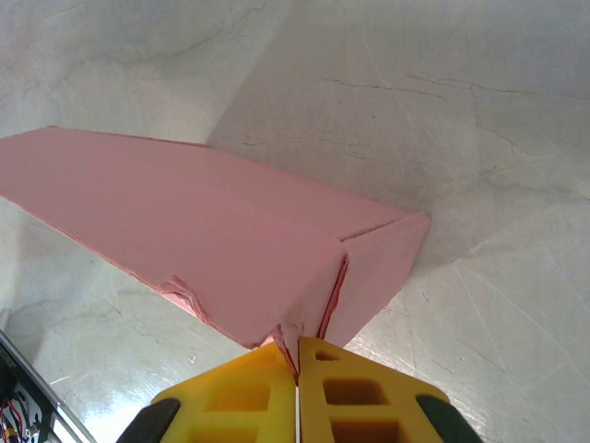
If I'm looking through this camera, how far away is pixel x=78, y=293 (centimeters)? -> 34.8 centimeters.
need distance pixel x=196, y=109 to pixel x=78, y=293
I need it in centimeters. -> 22.6 centimeters.
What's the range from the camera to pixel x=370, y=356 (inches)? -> 8.0 inches.
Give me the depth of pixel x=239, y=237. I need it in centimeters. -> 10.2 centimeters.
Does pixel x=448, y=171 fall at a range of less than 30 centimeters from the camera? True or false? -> True.
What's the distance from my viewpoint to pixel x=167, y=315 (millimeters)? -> 285 millimeters.
